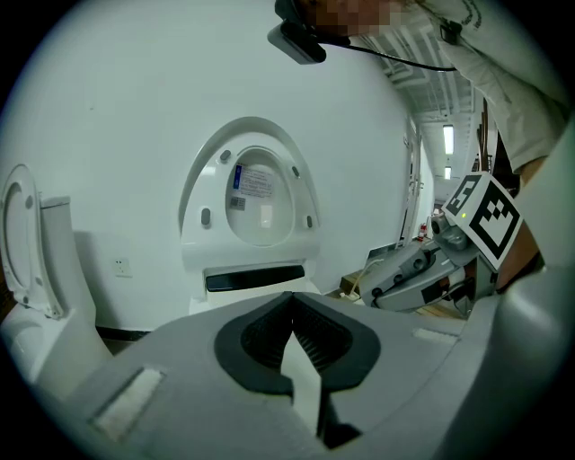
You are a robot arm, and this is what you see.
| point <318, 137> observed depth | 60cm |
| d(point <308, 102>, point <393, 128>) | 123cm |
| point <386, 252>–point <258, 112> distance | 178cm |
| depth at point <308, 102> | 52cm |
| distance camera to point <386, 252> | 141cm |
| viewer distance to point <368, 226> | 105cm |
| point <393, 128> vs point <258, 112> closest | Point <258, 112> |
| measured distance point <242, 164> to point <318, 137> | 44cm |
